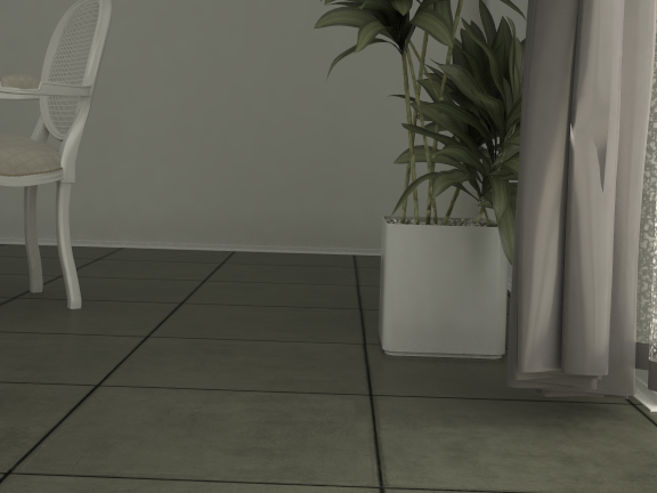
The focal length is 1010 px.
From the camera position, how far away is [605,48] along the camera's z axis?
198cm

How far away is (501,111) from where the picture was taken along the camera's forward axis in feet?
8.43

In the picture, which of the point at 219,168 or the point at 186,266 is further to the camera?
the point at 219,168

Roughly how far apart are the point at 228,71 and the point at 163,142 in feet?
1.64

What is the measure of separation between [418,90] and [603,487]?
1.30m

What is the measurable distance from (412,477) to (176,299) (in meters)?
1.97

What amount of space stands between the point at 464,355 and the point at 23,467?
4.39 feet

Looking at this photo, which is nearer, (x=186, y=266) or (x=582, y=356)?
(x=582, y=356)

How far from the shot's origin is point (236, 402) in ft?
7.19

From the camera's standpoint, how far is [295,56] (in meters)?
5.15

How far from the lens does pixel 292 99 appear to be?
17.0ft

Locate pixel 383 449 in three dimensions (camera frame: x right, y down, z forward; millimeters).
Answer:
(102, 372, 1892)

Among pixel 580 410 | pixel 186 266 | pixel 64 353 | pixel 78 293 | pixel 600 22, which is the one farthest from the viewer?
pixel 186 266

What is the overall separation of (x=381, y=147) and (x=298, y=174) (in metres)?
0.45

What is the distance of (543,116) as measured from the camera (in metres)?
2.02

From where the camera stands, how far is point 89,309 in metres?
3.30

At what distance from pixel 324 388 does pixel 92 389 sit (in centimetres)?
52

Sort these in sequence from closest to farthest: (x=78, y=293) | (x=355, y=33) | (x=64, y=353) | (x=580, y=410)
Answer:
1. (x=580, y=410)
2. (x=64, y=353)
3. (x=78, y=293)
4. (x=355, y=33)

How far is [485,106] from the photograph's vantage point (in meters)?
2.58

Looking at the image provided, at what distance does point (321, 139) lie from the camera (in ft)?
17.0

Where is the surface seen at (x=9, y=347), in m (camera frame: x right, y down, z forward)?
(-0.84, 0.27, 2.68)

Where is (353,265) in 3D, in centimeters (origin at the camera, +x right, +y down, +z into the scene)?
(12, 9, 476)

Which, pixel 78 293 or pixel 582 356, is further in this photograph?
pixel 78 293
